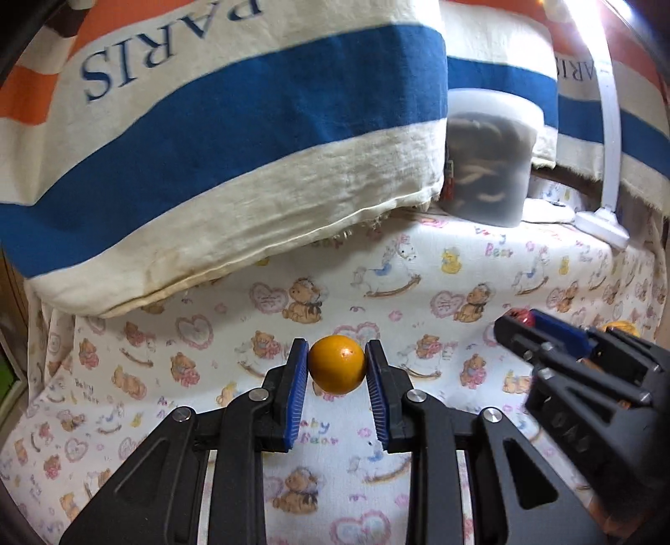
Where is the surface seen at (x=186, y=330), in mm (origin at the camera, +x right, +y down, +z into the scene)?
(-122, 41, 185)

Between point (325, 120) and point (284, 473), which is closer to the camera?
point (325, 120)

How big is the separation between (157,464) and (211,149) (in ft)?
0.430

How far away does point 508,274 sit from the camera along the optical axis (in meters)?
0.168

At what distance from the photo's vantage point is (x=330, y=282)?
0.172m

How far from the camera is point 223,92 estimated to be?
0.095 m

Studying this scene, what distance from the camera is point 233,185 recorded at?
0.366 feet

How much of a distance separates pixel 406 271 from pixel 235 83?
0.506 ft

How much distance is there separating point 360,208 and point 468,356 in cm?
16.8

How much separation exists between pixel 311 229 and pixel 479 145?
0.482 feet

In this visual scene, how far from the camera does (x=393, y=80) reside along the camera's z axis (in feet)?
0.322

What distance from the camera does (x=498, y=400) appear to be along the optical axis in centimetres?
18.3

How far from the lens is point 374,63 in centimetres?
9.5

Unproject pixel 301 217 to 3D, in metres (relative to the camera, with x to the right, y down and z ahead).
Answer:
(-0.015, -0.030, 0.119)

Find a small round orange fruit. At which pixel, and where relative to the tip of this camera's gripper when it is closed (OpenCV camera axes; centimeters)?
(337, 364), offset (0.2, 0.1, -2.5)

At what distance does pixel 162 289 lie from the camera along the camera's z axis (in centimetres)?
11.7

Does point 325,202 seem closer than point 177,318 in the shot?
Yes

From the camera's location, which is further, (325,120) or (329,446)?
(329,446)
